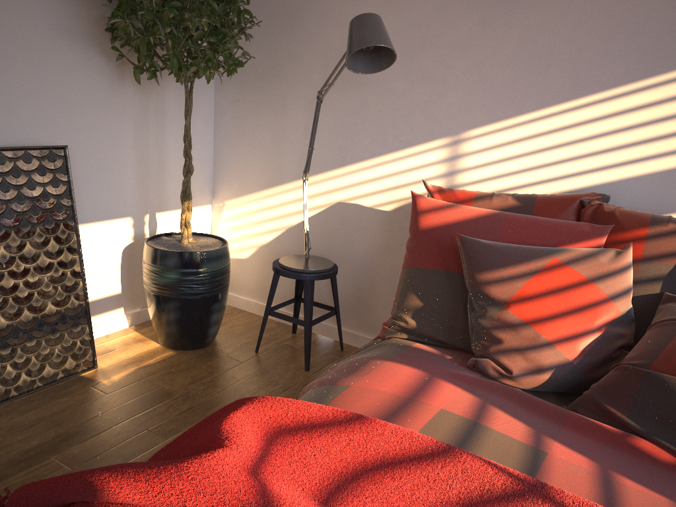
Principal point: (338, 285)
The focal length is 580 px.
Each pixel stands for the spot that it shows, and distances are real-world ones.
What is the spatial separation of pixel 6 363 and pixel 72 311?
35cm

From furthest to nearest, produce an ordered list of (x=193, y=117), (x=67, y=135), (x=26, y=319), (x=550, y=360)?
(x=193, y=117) → (x=67, y=135) → (x=26, y=319) → (x=550, y=360)

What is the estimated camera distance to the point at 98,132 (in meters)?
2.81

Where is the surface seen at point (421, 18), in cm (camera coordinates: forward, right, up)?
(265, 38, 121)

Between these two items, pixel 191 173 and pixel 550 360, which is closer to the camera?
pixel 550 360

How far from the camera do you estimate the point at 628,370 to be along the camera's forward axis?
63.5 inches

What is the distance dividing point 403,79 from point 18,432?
2228 millimetres

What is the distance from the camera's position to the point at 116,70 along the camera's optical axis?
9.25 feet

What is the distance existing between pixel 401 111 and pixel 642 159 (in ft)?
3.53

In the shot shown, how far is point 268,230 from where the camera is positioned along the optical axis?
11.2 feet

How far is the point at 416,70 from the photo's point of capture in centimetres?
272

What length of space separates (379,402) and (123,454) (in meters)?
1.12

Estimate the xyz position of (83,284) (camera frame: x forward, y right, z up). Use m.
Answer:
(2.66, -1.16, 0.00)

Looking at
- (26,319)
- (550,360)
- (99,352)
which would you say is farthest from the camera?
(99,352)

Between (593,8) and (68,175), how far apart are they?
2.26m

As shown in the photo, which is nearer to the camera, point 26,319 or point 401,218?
point 26,319

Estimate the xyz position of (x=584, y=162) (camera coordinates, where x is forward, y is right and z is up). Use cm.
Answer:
(243, 102, 51)

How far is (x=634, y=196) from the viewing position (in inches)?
92.8

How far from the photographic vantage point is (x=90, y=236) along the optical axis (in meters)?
2.91

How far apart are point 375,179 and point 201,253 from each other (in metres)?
0.94

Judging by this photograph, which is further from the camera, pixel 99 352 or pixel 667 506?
pixel 99 352

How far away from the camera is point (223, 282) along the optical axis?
9.73 feet

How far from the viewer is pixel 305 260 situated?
2.96m
